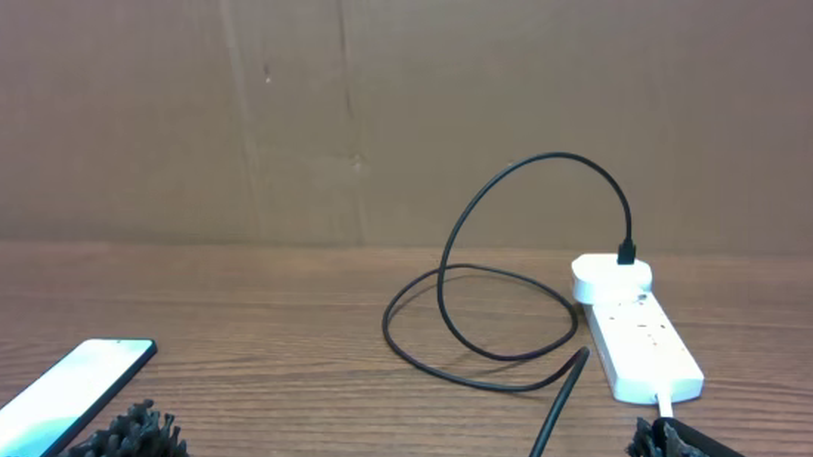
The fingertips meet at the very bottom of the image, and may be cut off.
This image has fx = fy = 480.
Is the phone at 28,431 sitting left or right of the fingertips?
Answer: left
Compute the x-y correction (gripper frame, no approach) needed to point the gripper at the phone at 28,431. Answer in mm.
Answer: left by 289 / down by 190
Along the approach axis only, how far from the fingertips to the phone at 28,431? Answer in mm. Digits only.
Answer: 197
